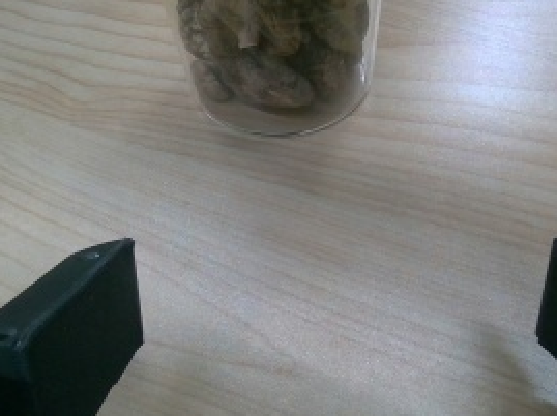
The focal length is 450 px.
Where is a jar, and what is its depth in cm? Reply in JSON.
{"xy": [276, 36], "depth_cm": 11.8}
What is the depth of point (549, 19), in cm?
17.4
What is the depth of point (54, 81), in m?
0.166
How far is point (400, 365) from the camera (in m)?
0.106
